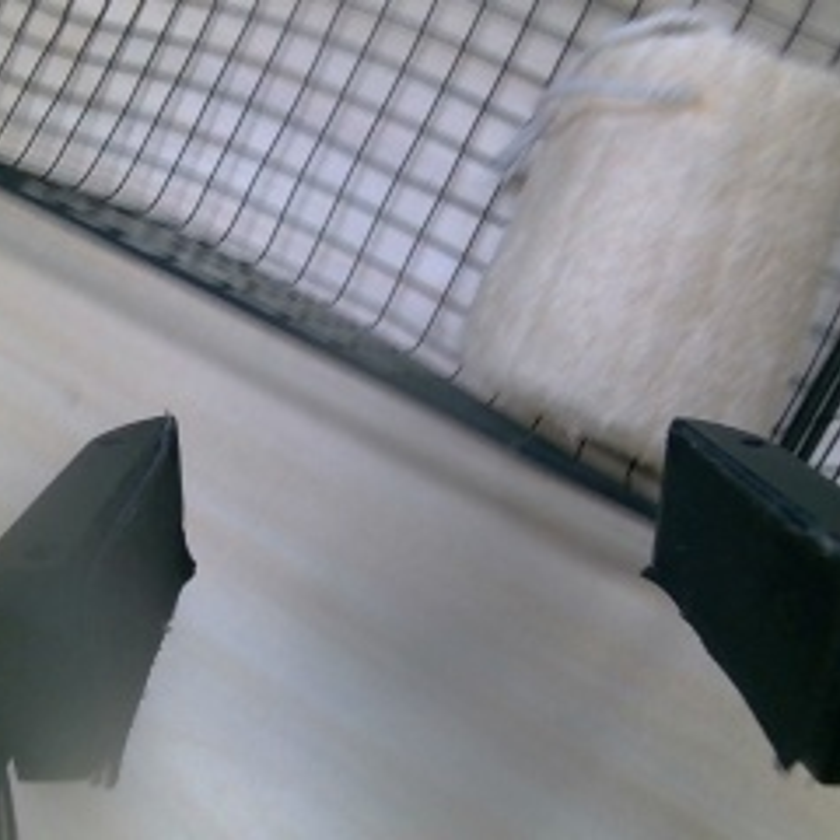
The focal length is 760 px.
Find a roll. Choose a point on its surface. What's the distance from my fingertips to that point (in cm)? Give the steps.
Where the fingertips would meet: at (412, 463), depth ≈ 11.2 cm
Roll: at (663, 246), depth ≈ 13.5 cm
Ahead = object depth − fingertip depth = 13.5 − 11.2 = 2.3 cm
Right of the fingertips ≈ 4.6 cm
Down from the fingertips ≈ -3.7 cm
Total distance = √(ahead² + right² + down²) = √(2.3² + 4.6² + (-3.7)²) = 6.3 cm
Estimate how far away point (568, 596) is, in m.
0.198
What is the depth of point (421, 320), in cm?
21.0
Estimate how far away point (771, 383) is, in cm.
13.8
